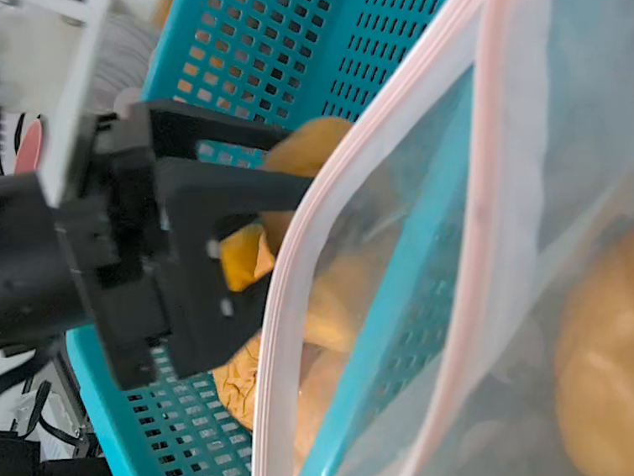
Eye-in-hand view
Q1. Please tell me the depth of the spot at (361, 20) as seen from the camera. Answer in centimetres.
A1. The distance from the camera to the spot at (361, 20) is 37.7 cm.

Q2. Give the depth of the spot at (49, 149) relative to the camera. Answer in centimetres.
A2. The z-distance from the camera to the spot at (49, 149) is 17.2 cm.

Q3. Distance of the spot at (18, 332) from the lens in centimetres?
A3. The z-distance from the camera to the spot at (18, 332) is 19.9 cm.

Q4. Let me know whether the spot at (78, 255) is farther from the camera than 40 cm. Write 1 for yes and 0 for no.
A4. 0

